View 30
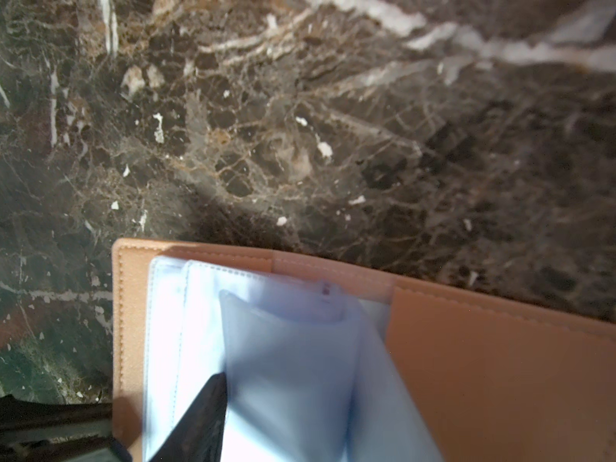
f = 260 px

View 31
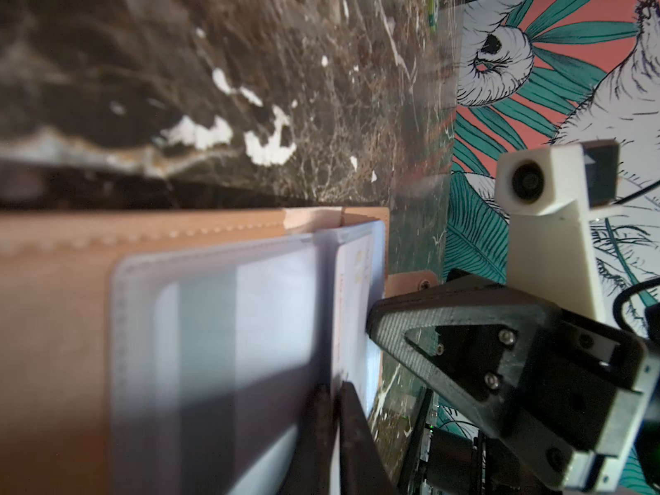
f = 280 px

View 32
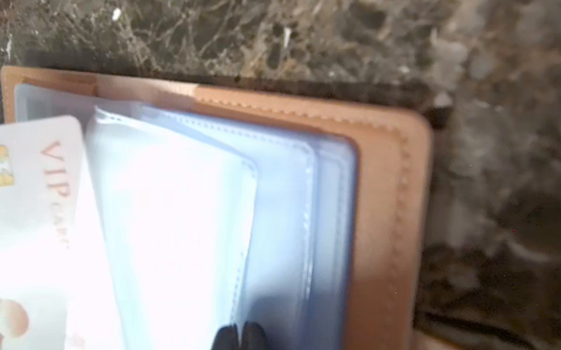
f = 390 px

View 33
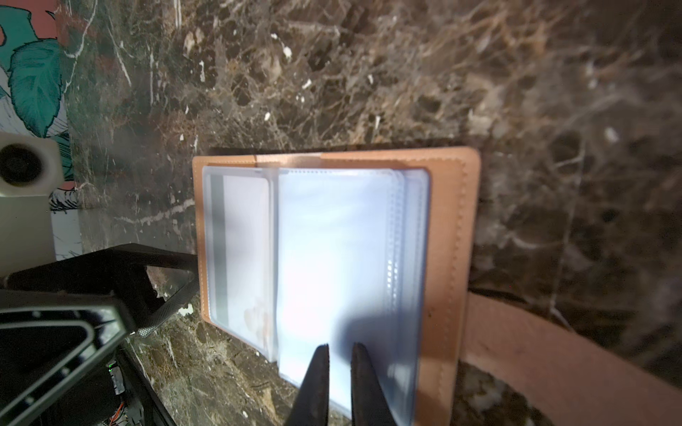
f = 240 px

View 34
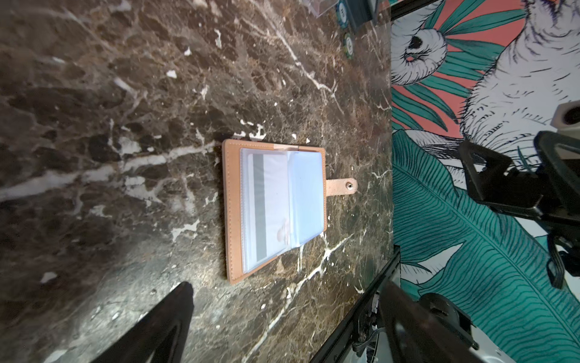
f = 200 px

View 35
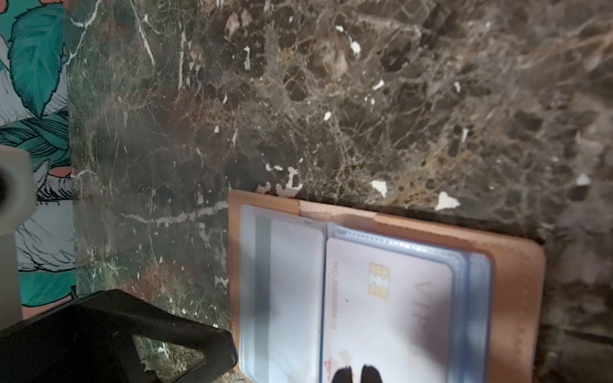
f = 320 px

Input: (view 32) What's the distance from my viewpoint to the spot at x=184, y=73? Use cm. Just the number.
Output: 10.5
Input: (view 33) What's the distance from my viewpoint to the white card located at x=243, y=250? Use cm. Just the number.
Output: 13.0
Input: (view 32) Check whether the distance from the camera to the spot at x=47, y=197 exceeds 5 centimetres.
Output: yes
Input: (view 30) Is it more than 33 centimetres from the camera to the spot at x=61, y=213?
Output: no
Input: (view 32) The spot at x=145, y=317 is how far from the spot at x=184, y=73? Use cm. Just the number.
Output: 6.7
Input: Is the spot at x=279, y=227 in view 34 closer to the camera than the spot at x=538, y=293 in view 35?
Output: no
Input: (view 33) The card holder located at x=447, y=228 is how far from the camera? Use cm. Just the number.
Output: 7.3
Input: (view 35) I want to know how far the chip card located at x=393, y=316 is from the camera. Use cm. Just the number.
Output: 10.9
